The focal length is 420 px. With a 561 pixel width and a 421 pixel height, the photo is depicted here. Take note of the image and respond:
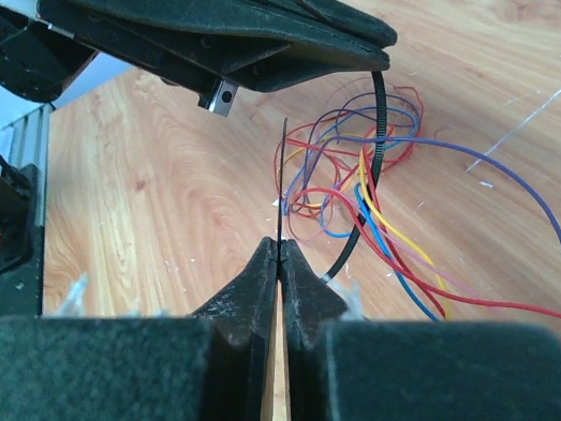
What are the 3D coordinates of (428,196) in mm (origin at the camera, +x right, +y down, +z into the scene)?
(108, -10, 303)

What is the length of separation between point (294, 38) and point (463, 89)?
10.80 inches

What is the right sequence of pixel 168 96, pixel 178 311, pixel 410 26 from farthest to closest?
pixel 168 96 > pixel 410 26 > pixel 178 311

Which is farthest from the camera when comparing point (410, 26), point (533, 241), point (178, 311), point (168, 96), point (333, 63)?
point (168, 96)

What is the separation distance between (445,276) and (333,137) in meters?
0.176

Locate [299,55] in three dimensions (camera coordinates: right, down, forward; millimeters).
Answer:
(8, -65, 172)

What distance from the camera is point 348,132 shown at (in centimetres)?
38.4

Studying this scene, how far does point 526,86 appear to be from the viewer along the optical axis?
13.51 inches

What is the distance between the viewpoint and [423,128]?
35.3 cm

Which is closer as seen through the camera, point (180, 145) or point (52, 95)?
point (52, 95)

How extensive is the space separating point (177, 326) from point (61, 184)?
543 mm

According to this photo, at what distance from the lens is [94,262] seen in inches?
15.24

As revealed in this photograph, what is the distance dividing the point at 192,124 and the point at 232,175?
12.8cm

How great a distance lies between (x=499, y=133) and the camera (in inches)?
12.56

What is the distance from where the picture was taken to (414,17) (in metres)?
0.481

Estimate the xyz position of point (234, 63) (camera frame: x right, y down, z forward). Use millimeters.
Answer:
(-21, -67, 186)

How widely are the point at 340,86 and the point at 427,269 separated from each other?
24.4cm

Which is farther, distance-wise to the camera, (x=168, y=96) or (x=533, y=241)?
(x=168, y=96)

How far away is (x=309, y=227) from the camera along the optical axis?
1.064 ft

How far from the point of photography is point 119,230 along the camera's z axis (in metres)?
0.407

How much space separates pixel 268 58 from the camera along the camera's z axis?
194 mm

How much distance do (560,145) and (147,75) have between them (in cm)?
56.9

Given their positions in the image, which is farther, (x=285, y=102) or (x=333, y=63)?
(x=285, y=102)
